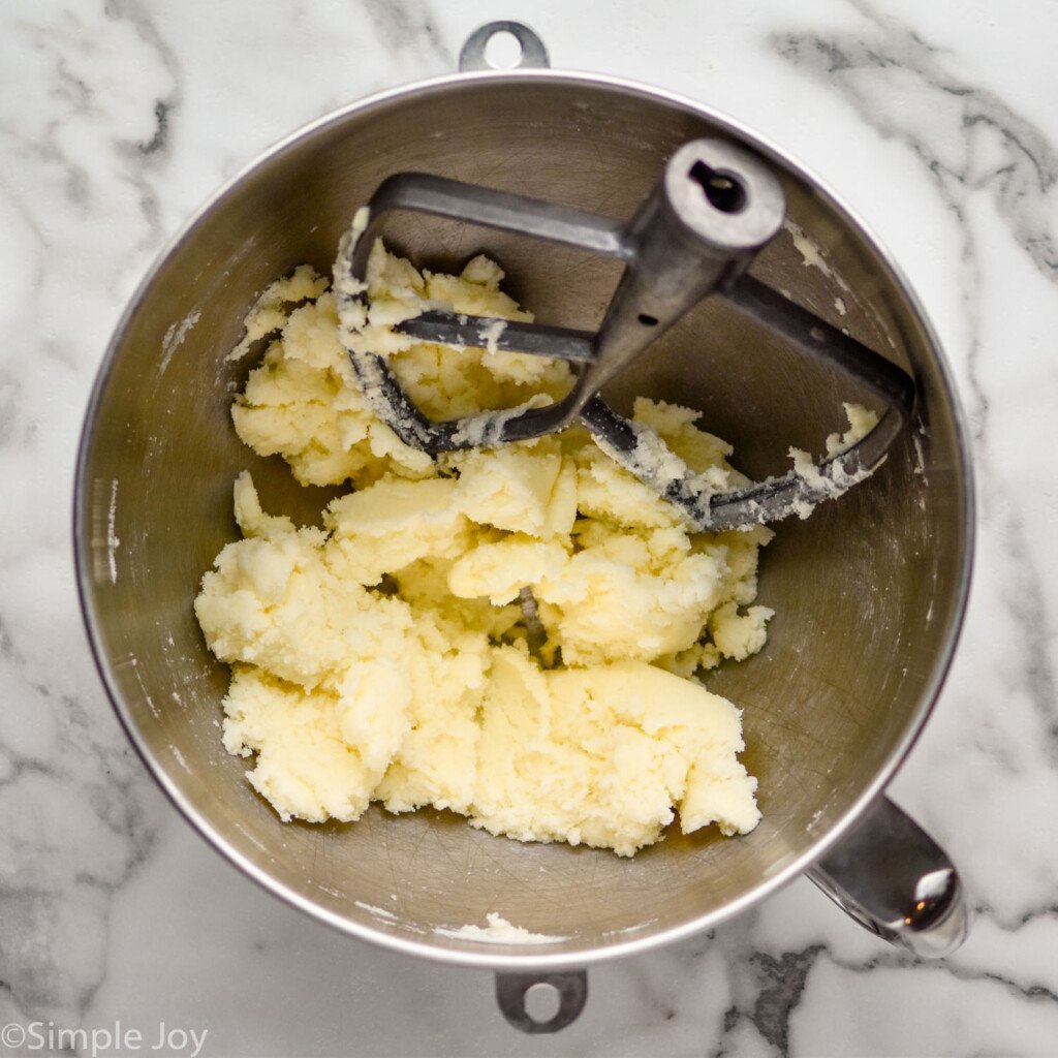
[request] Q: distance between the metal paddle attachment @ (x=640, y=309) and the surface at (x=915, y=1)?
1. 69.2 centimeters
2. 28.7 centimeters
3. 44.6 centimeters
4. 18.5 centimeters
[reply] 4
[request] Tell which is farther away: the bowl handle @ (x=896, y=883) or the surface at (x=982, y=850).
1. the bowl handle @ (x=896, y=883)
2. the surface at (x=982, y=850)
[reply] 2
[request] So how far away from us is the metal paddle attachment in this picture?
1. 73.0 centimeters
2. 37.8 centimeters
3. 141.0 centimeters
[reply] 2
[request] Which one's further back, the bowl rim or the surface at (x=915, y=1)?
1. the surface at (x=915, y=1)
2. the bowl rim
[reply] 1
[request] Along the viewing direction, how far away is the surface at (x=668, y=805)?
1. 127.5 centimeters
2. 26.9 centimeters
3. 75.9 centimeters
4. 45.2 centimeters
[reply] 4
[request] Depth estimate for the surface at (x=494, y=764), please.
1. 46.6 centimeters
2. 102.0 centimeters
3. 21.3 centimeters
[reply] 1
[request] Calculate the distance from the bowl rim @ (x=497, y=951) to the bowl handle @ (x=896, y=883).
1. 20.3 centimeters
2. 10.6 centimeters
[reply] 2
[request] how far the surface at (x=668, y=805) from the surface at (x=494, y=764)
1. 5.3 centimeters
2. 2.8 centimeters
[reply] 1
